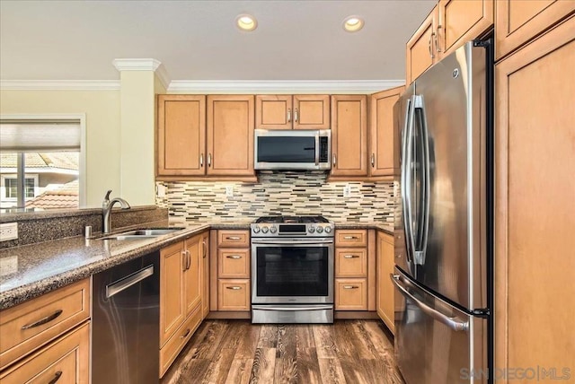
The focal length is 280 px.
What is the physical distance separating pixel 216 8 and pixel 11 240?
6.17 ft

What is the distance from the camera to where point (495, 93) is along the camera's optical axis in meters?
1.05

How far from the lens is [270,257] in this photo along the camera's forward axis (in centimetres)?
253

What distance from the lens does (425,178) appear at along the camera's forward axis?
1.31 metres

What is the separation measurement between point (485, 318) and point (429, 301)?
10.3 inches

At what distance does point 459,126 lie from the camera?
1.11 metres

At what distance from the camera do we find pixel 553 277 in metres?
0.83

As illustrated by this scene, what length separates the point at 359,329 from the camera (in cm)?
239

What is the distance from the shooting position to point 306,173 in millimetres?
3123

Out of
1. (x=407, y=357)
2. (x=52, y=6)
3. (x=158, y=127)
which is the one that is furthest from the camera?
(x=158, y=127)

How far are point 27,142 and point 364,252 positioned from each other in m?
3.93

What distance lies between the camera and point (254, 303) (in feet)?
8.25

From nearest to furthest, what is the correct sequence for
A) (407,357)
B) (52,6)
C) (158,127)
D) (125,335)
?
(125,335), (407,357), (52,6), (158,127)

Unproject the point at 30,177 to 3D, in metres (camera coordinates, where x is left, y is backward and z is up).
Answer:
(3.03, -3.33, 0.17)

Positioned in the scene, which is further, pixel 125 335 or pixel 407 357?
pixel 407 357

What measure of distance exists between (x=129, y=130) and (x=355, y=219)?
8.24 ft

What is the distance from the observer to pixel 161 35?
2.33m

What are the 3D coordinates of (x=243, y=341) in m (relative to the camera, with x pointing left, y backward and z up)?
(0.34, -2.19, -1.16)

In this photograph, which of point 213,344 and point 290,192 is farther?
point 290,192

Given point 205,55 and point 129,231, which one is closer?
point 129,231

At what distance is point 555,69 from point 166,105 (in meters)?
2.91

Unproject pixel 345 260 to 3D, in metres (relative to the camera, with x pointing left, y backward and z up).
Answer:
(-0.53, -2.56, -0.62)

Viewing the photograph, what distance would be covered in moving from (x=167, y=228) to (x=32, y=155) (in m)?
2.33
